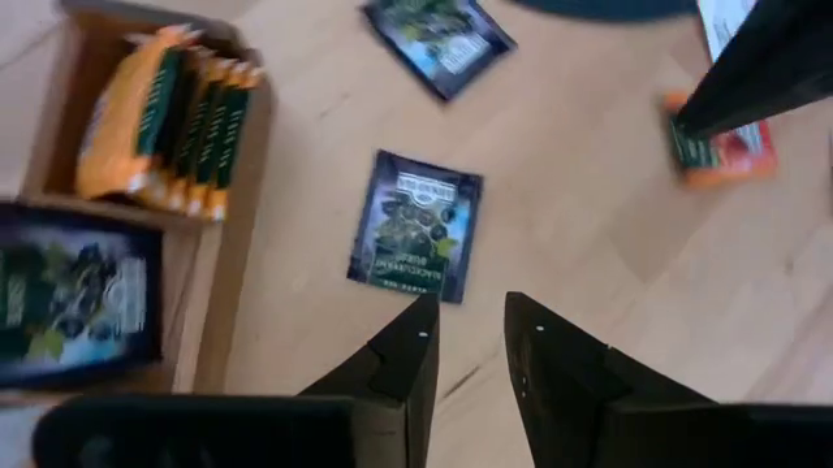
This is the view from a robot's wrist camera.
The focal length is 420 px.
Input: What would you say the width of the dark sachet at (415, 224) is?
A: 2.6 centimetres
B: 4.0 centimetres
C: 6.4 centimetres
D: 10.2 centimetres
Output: C
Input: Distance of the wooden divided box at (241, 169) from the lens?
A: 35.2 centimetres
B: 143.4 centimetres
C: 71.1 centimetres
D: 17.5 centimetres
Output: D
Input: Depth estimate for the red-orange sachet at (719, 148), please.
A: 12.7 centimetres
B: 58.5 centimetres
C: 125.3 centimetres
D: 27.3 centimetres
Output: D
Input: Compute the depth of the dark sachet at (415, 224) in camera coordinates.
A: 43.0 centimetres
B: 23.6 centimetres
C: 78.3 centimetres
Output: B
